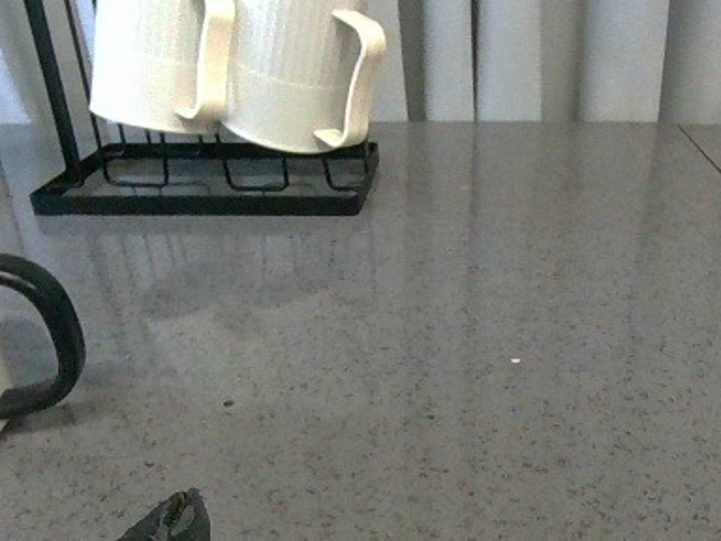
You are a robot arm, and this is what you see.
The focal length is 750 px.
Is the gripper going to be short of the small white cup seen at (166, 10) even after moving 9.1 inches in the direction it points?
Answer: Yes
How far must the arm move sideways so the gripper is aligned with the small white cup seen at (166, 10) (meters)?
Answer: My estimate is 0.159 meters left.
